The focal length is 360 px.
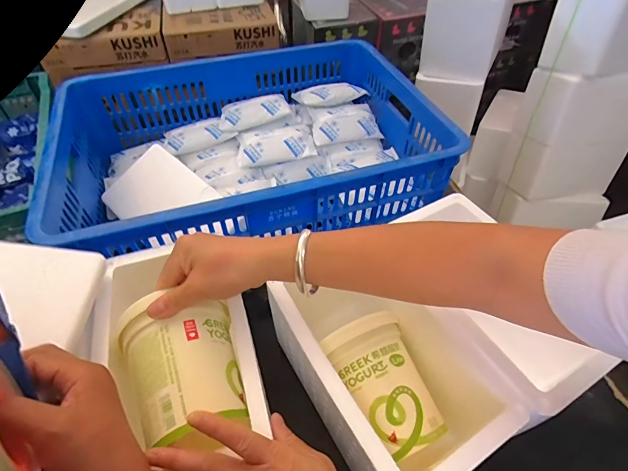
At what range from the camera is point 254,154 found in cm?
68.5

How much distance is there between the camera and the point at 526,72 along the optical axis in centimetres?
124.0

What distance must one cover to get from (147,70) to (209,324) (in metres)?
0.552

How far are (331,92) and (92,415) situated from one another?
26.98 inches

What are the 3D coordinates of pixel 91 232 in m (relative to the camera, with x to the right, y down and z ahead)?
(-0.261, -0.003, 0.423)

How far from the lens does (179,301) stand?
0.341m

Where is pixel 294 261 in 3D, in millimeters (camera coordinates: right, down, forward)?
(-18, 24, 332)

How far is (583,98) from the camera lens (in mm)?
824

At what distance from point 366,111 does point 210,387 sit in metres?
0.618

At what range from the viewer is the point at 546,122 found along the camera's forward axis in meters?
0.884

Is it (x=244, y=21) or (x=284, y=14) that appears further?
(x=284, y=14)

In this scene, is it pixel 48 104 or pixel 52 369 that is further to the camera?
pixel 48 104

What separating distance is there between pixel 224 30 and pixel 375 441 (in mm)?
869

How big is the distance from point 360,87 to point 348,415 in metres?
0.648

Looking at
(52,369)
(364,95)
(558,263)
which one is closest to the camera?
(558,263)

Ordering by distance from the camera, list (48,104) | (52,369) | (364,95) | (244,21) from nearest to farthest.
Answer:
(52,369)
(48,104)
(364,95)
(244,21)

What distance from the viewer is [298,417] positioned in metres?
0.453

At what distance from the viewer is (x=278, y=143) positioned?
69.4 cm

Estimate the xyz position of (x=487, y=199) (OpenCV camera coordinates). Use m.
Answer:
(0.574, -0.118, 1.194)

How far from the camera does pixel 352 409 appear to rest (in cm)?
32.3

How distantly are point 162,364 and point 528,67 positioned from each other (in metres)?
1.433

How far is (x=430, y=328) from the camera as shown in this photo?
0.406m

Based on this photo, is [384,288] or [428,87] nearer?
[384,288]
